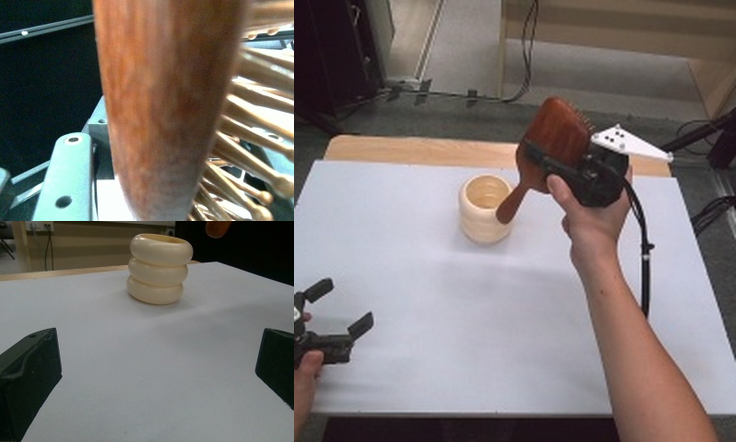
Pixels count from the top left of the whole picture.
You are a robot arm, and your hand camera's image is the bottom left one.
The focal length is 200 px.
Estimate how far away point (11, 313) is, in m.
0.272
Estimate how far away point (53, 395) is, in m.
0.171
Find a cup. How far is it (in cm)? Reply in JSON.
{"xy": [160, 268], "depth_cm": 31.1}
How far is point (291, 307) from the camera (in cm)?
41.3
